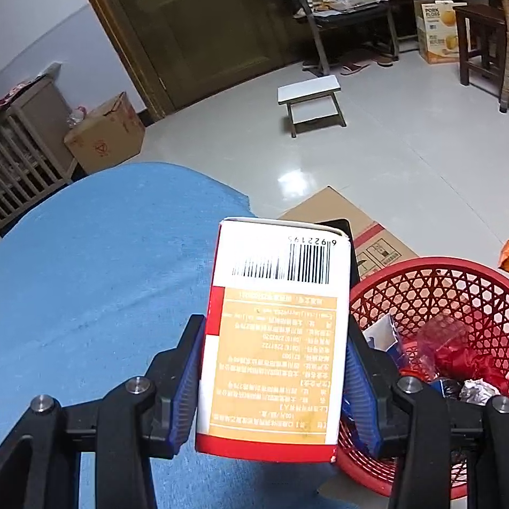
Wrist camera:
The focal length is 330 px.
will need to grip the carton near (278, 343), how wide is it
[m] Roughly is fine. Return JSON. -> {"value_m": 0.04}
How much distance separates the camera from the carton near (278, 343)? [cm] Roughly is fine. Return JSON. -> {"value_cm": 9}
